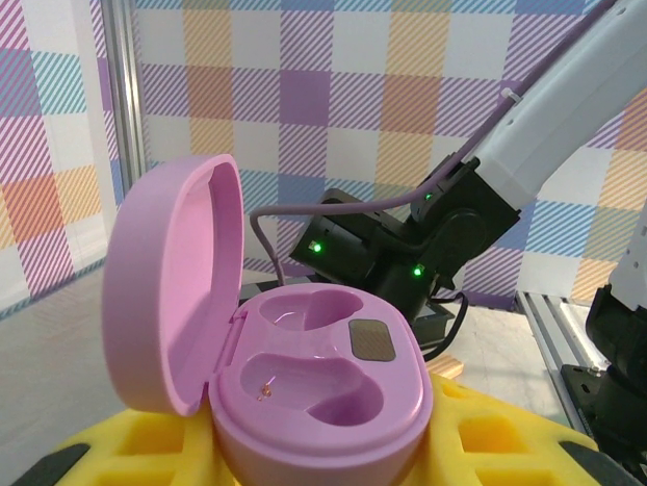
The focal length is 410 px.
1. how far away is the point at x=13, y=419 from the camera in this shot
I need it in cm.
38.7 cm
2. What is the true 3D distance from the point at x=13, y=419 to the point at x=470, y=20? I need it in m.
0.748 m
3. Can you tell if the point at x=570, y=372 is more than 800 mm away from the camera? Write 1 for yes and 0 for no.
0
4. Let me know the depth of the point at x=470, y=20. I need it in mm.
598 mm
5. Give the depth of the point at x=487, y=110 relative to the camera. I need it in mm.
633 mm
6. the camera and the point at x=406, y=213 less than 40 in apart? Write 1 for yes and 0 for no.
1
